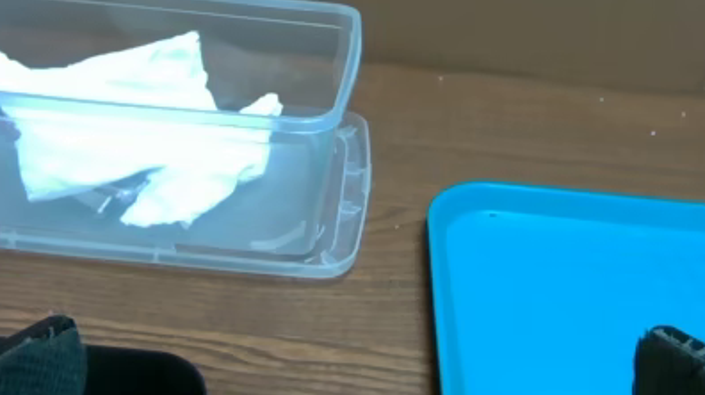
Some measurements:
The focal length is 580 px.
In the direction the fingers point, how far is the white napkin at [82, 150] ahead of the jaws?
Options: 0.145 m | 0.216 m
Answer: 0.216 m
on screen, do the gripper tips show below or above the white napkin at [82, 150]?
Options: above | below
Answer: below
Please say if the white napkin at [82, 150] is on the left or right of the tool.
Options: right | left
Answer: left
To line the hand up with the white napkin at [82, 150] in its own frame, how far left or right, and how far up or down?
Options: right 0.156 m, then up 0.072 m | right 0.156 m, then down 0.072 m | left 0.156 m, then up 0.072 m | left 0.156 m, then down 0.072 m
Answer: left 0.156 m, then down 0.072 m
